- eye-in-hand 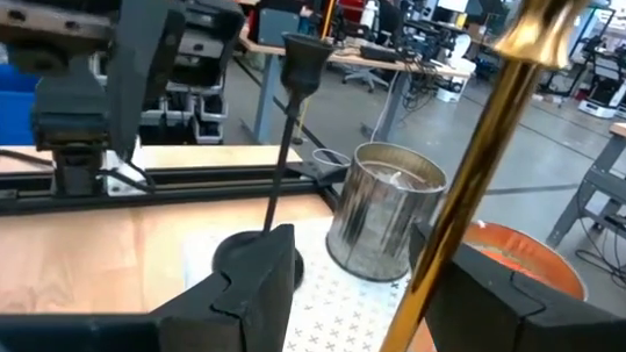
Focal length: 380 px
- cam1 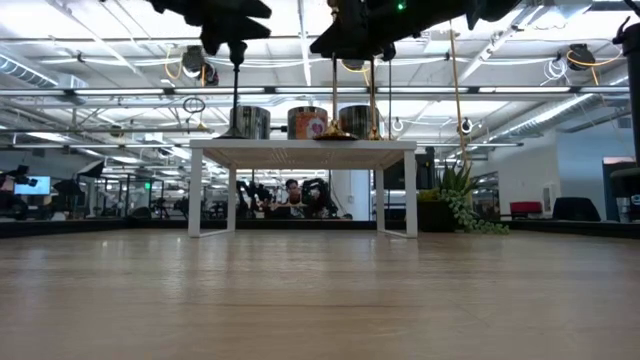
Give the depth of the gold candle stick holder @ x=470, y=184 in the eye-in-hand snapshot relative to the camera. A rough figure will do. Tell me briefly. Roughly 0.07 meters from the viewpoint.
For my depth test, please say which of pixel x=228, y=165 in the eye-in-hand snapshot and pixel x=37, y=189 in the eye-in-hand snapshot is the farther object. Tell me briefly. Pixel x=228, y=165 in the eye-in-hand snapshot, I'd say.
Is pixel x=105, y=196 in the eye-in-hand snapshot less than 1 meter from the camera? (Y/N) Y
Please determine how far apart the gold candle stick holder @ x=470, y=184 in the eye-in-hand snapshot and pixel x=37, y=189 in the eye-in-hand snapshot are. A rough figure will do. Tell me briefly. About 0.58 meters.
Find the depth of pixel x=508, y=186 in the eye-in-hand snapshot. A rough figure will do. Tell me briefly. I'd say 2.97 meters.
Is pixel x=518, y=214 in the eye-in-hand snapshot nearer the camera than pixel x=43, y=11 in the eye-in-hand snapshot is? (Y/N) N
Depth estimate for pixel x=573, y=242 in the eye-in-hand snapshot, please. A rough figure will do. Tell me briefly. Pixel x=573, y=242 in the eye-in-hand snapshot sits about 2.44 meters away.
